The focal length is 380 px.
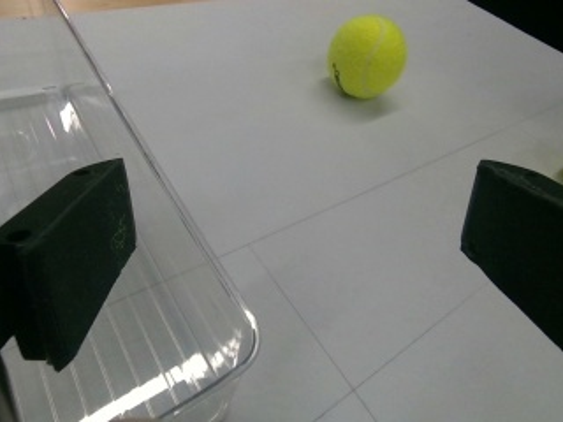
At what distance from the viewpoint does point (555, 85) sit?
0.455 metres

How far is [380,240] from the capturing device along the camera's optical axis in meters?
0.238

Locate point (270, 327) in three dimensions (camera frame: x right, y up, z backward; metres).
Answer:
(-0.006, -0.057, -0.185)

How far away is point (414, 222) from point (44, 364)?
218 millimetres

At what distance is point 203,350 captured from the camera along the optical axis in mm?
172

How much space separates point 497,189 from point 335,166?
192 mm

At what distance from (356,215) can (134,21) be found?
0.285m

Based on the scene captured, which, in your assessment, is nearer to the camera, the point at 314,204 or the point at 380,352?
the point at 380,352

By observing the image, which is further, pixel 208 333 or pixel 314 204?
pixel 314 204

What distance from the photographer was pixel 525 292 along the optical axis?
79 millimetres

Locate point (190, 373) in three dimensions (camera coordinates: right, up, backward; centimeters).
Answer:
(-3.9, -7.1, -16.5)

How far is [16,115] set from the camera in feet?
0.799

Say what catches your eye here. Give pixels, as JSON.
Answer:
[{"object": "clear plastic bin", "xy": [7, 176]}]

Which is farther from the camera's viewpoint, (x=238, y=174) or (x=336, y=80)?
(x=336, y=80)

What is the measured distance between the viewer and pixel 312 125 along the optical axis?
30.1cm

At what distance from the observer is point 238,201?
0.768ft

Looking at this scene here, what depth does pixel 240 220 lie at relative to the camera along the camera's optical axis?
0.224 metres

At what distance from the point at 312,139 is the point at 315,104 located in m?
0.049
